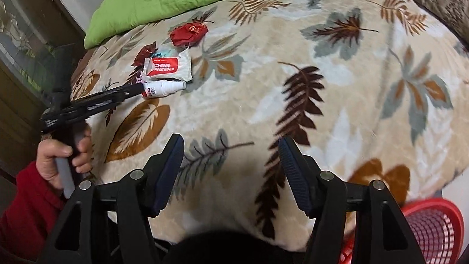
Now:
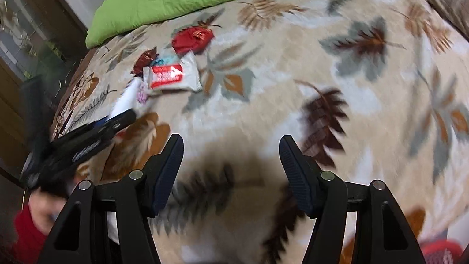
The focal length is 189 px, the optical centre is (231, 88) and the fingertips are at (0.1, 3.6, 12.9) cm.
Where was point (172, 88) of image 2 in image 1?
[168, 77]
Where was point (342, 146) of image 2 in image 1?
[321, 111]
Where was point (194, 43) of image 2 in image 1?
[190, 36]
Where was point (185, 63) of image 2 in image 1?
[181, 57]
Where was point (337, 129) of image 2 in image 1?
[316, 98]
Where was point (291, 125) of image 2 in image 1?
[276, 96]
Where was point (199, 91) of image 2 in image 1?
[191, 80]
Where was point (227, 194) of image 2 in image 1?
[223, 155]
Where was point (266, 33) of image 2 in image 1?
[253, 25]
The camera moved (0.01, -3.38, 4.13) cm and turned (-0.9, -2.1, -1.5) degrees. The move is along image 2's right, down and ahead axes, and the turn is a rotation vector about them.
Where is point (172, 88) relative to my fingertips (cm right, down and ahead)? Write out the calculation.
In image 1: (168, 77)
Lens distortion: too large to triangulate
Estimated depth ≈ 32.9 cm
Right of the camera ≈ -10.6 cm
Down from the camera ≈ 0.0 cm
Offset = (right, down, depth) − fingertips = (-10.6, 0.0, 32.9) − (0.1, 3.6, 12.9) = (-10.7, -3.6, 20.0) cm
Between the fingers? no
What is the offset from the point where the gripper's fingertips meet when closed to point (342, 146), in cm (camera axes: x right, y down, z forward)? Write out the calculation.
In image 1: (321, 111)
Lens distortion: too large to triangulate
Estimated depth ≈ 16.7 cm
Right of the camera ≈ 11.7 cm
Down from the camera ≈ 6.1 cm
Offset = (right, down, depth) − fingertips = (11.7, 6.1, 16.7) − (0.1, 3.6, 12.9) = (11.6, 2.5, 3.8) cm
Between the fingers? no
